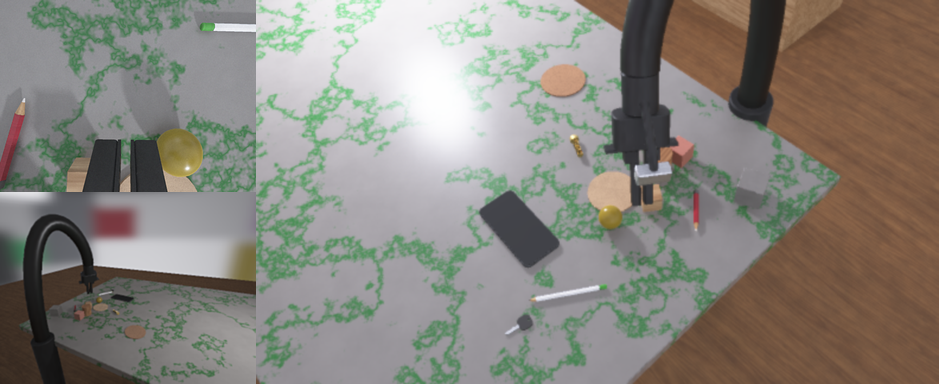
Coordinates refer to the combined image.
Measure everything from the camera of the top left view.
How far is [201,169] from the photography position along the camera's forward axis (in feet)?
0.636

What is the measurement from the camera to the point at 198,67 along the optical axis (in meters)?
0.193

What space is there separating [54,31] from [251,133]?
0.760 ft

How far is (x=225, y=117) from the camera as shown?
19.5 centimetres

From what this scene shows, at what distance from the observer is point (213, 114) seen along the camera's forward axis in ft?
0.638

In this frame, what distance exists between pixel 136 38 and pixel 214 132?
0.421 ft

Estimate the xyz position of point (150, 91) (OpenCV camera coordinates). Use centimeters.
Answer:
(2.3, -0.5, 19.0)

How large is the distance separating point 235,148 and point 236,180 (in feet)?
0.112

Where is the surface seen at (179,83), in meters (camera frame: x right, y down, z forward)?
(0.054, -0.013, 0.192)

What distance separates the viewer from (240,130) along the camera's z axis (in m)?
0.197

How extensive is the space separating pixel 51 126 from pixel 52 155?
0.030 meters

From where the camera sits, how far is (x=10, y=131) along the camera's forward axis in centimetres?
17.1

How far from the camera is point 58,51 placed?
183mm

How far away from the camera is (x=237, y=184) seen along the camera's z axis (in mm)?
197

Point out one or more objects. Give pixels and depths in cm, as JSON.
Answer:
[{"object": "pencil", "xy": [11, 142], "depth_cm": 17.2}, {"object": "ball", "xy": [179, 152], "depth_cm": 15.0}]
